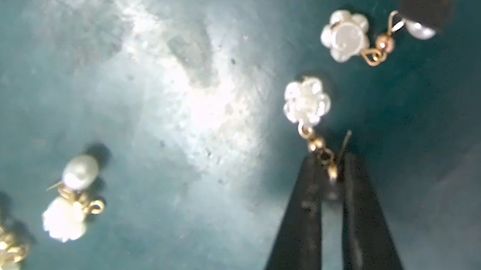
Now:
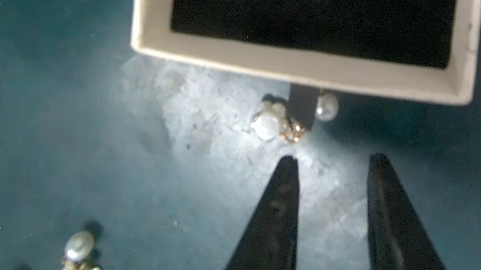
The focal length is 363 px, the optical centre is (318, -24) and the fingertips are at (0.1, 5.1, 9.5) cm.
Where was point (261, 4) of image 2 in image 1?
out of view
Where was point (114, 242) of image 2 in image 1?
[123, 171]
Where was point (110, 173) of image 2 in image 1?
[126, 86]
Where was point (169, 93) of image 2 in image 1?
out of view
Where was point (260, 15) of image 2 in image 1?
out of view
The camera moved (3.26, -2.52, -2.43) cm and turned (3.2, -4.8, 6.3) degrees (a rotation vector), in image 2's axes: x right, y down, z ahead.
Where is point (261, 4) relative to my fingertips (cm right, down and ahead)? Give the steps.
Same point in image 1: out of view, so can't triangulate
Depth by eye: about 9.8 cm
Right of the camera = (x - centre x) * depth / focal length = (261 - 318) * 9.8 / 363 = -1.5 cm
Down from the camera = (y - centre y) * depth / focal length = (4 - (-24)) * 9.8 / 363 = 0.8 cm
Offset = (right, down, depth) - fingertips = (-1.5, 0.8, 9.8) - (0.1, 5.1, 9.5) = (-1.6, -4.3, 0.3) cm
Is that point where the fingertips would close? no
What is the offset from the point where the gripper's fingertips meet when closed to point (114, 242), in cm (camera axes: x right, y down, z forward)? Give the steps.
Same point in image 1: (123, 171)
Lens distortion: small
Without the rotation = (123, 171) rotated by (-3.2, 4.8, -6.3) degrees = (178, 209)
Parallax in x = 178 - 114 = 64 px
Pixels from centre = 178 - 318 = -140 px
Depth = (focal length * move right - pixels from centre * move ahead) / parallax = (363 * 3.26 - (-140) * (-2.43)) / 64 = (1183.38 - 340.2) / 64 = 843.18 / 64 = 13.2 cm
Right of the camera: about -7.5 cm
Down from the camera: about 9.1 cm
Offset = (right, down, depth) - fingertips = (-7.5, 9.1, 13.2) - (0.1, 5.1, 9.5) = (-7.6, 4.0, 3.7) cm
Is that point where the fingertips would close? no
